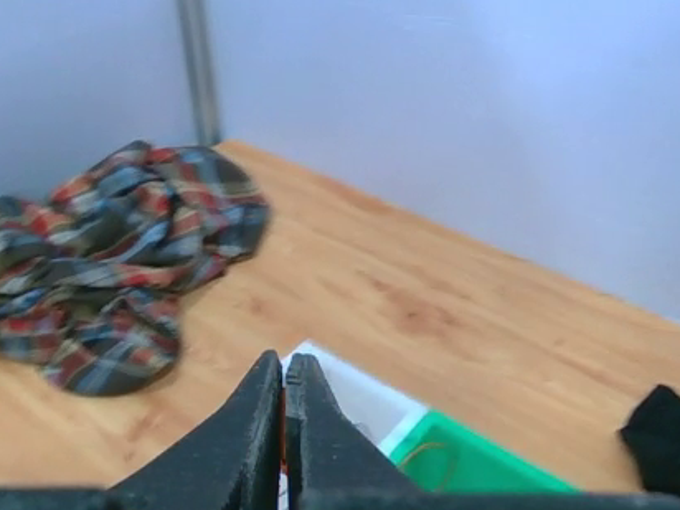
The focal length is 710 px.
For this image, determine the depth of the point at (548, 53). [m] Just the number.
0.66
For this image, determine the depth of the point at (51, 233). [m] Just the number.
0.72
For this image, determine the depth of the point at (380, 47). [m] Just the number.
0.78
For this image, determine the depth of the point at (656, 428). [m] Just the number.
0.59
For this image, determine the depth of the point at (538, 154). [m] Just the number.
0.72
For this image, determine the depth of the point at (306, 86). [m] Just the number.
0.88
Could you estimate how far the point at (398, 233) is from the camera, in m? Just the number.
0.83
What distance is there between the point at (398, 233) and the point at (656, 428), in m? Just the number.
0.35
